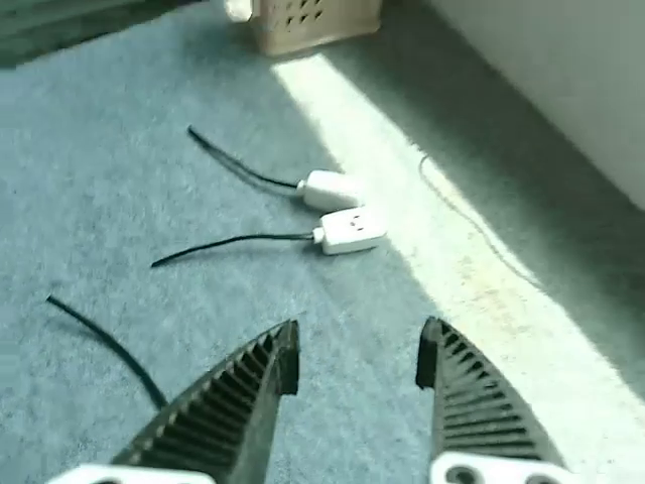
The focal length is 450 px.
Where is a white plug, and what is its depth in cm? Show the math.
Position in the image: (326, 191)
Edges: (296, 191), (361, 191)
Apparent size = 361 - 296 = 65 px
Real size: about 5.5 cm
Distance from the camera = focal length * real size / apparent size = 450 * 5.5 / 65 = 38.1 cm
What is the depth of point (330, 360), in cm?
32.9
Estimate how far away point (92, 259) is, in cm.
35.3
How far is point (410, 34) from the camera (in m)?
0.482
